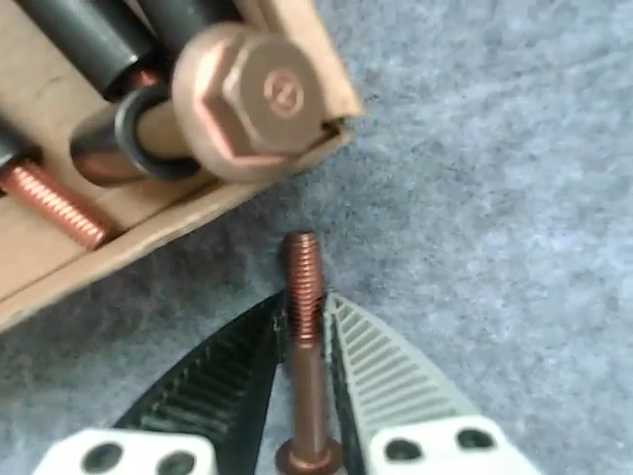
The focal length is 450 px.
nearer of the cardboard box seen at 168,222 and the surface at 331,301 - The cardboard box seen at 168,222
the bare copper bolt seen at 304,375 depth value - 12.1 centimetres
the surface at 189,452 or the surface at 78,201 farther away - The surface at 78,201
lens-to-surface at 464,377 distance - 13.1 centimetres
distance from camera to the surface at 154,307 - 12.7 centimetres
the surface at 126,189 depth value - 11.6 centimetres
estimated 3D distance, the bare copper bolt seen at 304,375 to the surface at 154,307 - 4.6 centimetres
